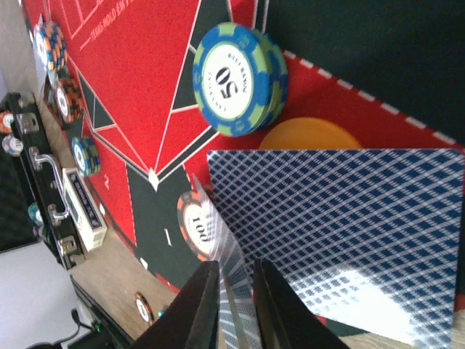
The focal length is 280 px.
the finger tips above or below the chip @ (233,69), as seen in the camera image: Below.
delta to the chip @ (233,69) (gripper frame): 0.1 cm left / 6.3 cm up / 3.5 cm forward.
